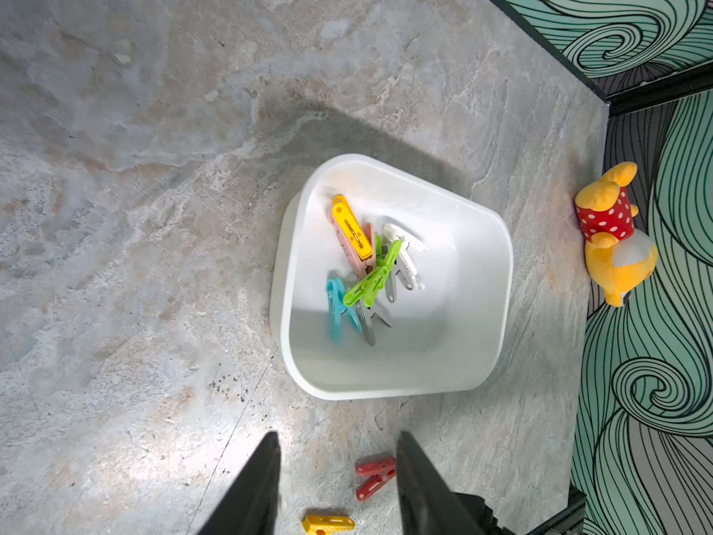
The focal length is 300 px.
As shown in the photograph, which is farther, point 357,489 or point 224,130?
point 357,489

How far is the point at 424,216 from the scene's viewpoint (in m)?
0.318

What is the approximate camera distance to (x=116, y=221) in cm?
18.9

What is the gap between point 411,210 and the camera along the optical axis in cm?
30.3

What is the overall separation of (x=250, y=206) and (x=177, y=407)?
15.2 centimetres

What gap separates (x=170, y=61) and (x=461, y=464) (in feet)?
1.660

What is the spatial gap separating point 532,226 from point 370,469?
393 mm

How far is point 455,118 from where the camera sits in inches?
14.49

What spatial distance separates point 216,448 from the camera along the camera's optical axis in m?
0.230

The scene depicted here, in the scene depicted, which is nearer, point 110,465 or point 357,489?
point 110,465

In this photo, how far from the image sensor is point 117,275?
190mm

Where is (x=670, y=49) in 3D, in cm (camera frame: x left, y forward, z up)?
(-50.6, 52.6, 33.0)

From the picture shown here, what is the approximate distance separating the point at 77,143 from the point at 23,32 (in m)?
0.059

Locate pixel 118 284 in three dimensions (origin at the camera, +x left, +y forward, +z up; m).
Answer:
(0.160, 0.191, -0.011)

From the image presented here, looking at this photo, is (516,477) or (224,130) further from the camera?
(516,477)

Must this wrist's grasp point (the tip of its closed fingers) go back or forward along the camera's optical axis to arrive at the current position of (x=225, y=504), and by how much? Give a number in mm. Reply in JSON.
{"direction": "back", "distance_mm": 31}

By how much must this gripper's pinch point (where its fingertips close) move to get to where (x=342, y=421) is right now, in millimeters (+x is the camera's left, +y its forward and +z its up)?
(10, 201, -91)

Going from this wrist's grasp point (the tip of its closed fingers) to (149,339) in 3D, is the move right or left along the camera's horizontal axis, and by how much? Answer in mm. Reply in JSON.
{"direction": "left", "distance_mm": 141}

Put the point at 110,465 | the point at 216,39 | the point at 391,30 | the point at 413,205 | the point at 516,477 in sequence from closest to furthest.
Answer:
1. the point at 110,465
2. the point at 216,39
3. the point at 413,205
4. the point at 391,30
5. the point at 516,477

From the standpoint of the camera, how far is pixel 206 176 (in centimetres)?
21.9

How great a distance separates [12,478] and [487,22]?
59.5 centimetres

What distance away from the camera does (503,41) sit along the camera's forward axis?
41.2cm

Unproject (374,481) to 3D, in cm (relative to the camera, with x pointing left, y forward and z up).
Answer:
(-1.8, 31.6, -21.2)

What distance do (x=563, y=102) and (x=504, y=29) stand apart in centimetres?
17.2

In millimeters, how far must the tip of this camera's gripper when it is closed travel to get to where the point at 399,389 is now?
162

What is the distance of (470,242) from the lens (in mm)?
350

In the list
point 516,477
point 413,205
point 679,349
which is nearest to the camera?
point 413,205
